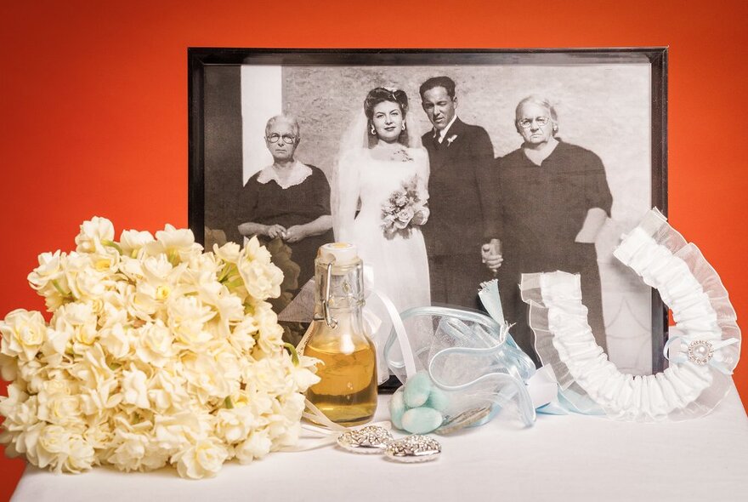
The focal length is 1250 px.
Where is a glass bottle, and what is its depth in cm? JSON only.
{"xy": [341, 338], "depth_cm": 79.1}
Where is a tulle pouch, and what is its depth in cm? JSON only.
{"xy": [459, 367], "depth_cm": 81.0}
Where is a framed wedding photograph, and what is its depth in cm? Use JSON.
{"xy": [439, 173], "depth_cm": 83.9}
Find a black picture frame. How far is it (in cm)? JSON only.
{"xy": [442, 60], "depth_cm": 83.5}
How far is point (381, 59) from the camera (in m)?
0.83
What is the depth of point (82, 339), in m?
0.73
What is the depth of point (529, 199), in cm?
84.2
